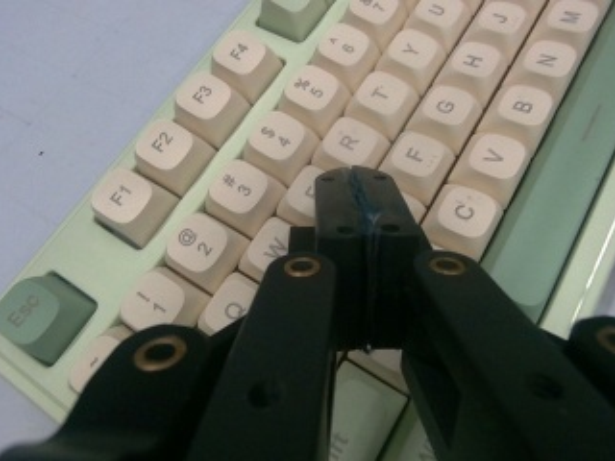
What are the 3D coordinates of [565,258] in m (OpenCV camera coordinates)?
(0.067, 0.007, 0.103)

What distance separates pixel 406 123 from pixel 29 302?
0.375ft

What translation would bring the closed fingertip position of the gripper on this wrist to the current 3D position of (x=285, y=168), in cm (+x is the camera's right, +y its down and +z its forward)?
(-1.7, -1.3, 1.2)

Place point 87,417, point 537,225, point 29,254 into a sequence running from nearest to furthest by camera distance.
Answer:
point 87,417, point 537,225, point 29,254

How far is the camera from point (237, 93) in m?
0.13

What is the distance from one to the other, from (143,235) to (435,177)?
0.274 ft

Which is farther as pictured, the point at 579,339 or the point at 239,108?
the point at 239,108

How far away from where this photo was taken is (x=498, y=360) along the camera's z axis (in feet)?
0.18

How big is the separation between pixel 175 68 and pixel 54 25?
0.264ft

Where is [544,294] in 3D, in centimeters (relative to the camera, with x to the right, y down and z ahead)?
(5.7, 1.6, 9.7)

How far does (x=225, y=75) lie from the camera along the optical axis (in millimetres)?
131

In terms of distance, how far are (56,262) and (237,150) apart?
61 mm

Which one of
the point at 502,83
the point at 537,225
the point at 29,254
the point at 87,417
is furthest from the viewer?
the point at 29,254

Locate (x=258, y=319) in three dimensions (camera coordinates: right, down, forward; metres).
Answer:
(-0.007, 0.014, 0.065)

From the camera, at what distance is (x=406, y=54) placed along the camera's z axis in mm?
127

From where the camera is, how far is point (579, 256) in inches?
4.10

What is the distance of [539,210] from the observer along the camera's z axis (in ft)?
0.34

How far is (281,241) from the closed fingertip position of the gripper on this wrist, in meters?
0.02

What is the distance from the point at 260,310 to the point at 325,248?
0.02 metres

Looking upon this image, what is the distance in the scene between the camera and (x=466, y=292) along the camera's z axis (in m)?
0.07

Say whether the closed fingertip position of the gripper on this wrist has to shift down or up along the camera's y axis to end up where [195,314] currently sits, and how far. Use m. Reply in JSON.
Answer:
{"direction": "down", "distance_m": 0.026}

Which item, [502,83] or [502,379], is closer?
[502,379]

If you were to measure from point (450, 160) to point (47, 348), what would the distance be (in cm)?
12.0

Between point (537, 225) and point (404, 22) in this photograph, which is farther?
point (404, 22)

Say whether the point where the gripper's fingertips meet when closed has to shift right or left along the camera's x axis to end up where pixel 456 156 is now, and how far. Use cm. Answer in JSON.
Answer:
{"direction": "right", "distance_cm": 3.3}

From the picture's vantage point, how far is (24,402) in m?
0.14

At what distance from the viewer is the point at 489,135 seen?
11.3 centimetres
